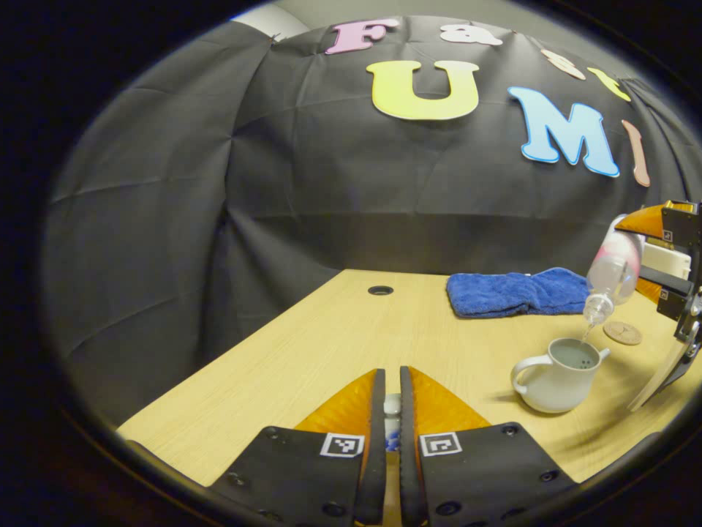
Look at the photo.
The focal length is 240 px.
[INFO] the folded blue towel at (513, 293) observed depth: 0.37 m
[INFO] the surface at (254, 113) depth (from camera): 0.62 m
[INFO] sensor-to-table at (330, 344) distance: 0.32 m
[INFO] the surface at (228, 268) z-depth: 0.79 m
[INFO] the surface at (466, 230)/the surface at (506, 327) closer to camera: The surface at (506, 327)
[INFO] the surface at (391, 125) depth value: 0.54 m
